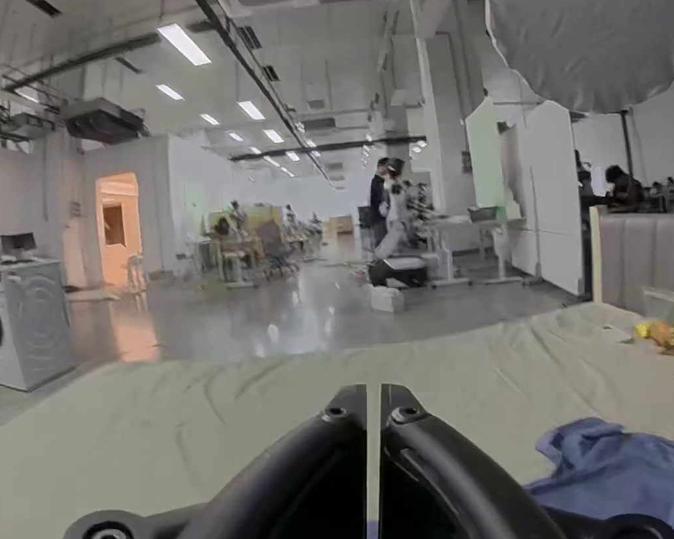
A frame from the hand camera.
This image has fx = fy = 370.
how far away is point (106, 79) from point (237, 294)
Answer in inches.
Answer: About 208.1 inches, straight-line.
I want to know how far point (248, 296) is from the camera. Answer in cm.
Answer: Point (248, 296) sits about 498.1 centimeters away.
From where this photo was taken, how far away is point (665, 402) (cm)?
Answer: Approximately 54.5 centimeters.
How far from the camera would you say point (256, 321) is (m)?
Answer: Looks like 3.756 meters.
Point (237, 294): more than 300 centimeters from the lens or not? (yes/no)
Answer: yes
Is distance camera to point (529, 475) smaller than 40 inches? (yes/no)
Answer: yes
